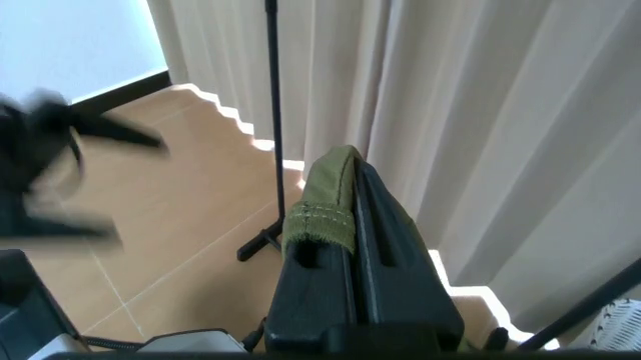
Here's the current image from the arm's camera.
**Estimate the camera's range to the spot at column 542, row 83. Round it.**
0.56 m

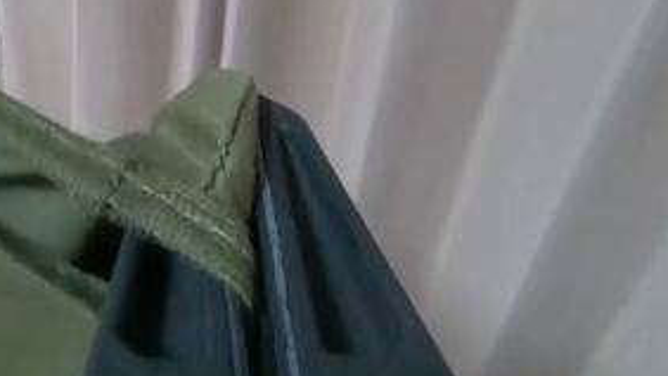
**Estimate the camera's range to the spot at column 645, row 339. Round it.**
0.78 m

